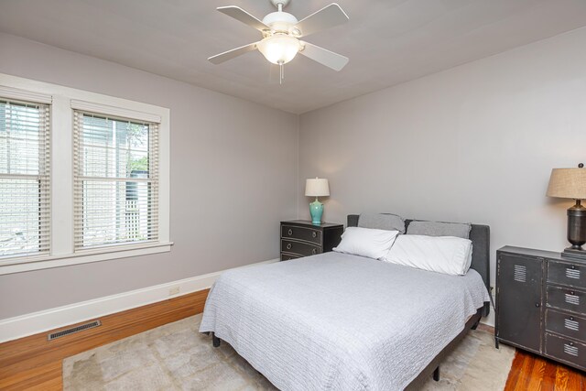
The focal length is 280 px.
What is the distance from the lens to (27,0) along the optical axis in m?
2.00

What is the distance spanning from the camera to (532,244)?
2.55m

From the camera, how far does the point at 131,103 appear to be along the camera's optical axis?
10.2ft

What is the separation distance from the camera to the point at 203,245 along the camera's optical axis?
3748 mm

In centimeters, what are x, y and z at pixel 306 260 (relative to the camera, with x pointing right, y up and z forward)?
(13, -66, 285)

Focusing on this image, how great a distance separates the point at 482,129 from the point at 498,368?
2121mm

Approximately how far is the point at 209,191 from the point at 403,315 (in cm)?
289

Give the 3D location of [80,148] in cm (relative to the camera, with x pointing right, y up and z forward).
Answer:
(-215, 47, 284)

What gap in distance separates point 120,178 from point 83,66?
1.15 meters

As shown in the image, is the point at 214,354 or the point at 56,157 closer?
the point at 214,354

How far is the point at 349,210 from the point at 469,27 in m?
2.49

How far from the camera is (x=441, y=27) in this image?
2277 millimetres

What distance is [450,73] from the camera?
305 centimetres

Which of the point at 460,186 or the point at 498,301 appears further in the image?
the point at 460,186

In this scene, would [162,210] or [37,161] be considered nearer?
[37,161]

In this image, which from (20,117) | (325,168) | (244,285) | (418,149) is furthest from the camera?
(325,168)

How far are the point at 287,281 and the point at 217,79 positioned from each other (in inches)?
100

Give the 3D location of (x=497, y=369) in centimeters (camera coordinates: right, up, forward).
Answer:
(151, -129, 208)

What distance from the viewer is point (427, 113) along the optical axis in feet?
10.7

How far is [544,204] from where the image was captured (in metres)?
2.49

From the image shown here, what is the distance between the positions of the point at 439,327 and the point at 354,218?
6.95 feet

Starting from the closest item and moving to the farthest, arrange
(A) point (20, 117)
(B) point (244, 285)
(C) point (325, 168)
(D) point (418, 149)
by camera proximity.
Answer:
1. (B) point (244, 285)
2. (A) point (20, 117)
3. (D) point (418, 149)
4. (C) point (325, 168)

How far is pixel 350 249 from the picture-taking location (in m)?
3.15
